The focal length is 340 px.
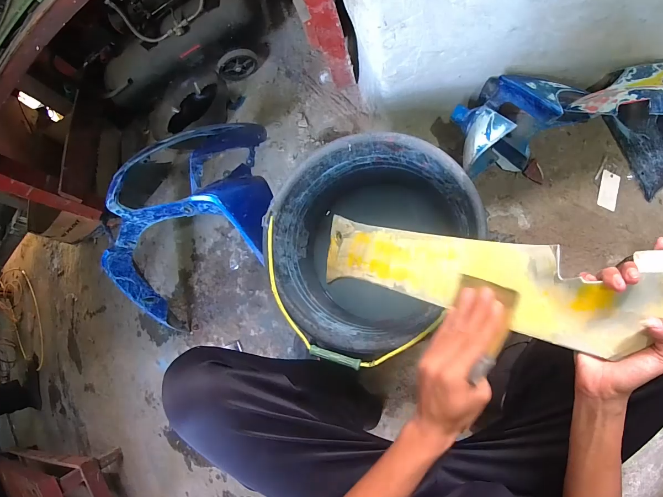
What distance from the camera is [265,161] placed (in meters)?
0.83

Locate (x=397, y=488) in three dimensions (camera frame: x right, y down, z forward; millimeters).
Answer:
(58, 256, 293)

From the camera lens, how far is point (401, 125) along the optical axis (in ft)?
2.30

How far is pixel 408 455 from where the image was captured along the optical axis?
11.91 inches

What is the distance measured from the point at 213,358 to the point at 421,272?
255 millimetres

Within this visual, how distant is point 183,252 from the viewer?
864 mm

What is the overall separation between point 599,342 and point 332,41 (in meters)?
0.67

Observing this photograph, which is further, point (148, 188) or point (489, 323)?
point (148, 188)

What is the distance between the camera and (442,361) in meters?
0.30

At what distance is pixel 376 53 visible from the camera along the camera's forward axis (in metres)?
0.47

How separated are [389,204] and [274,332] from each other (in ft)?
1.28

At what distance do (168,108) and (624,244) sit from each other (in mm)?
1306

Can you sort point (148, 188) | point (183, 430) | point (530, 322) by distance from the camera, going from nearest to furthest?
point (530, 322), point (183, 430), point (148, 188)

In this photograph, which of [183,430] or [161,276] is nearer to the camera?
[183,430]

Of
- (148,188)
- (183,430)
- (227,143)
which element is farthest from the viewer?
(148,188)

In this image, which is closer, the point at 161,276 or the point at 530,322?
the point at 530,322

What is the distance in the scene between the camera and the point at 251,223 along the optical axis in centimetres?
57.8

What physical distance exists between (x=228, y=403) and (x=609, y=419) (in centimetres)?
38.1

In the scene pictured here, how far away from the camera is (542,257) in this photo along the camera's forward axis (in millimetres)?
277

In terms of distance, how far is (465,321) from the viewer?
0.31 meters

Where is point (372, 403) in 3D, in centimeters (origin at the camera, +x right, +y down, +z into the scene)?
(7.9, 33.0, 67.1)

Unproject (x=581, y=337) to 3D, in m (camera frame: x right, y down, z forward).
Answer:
(0.222, 0.077, 0.237)

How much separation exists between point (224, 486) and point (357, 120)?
3.306ft
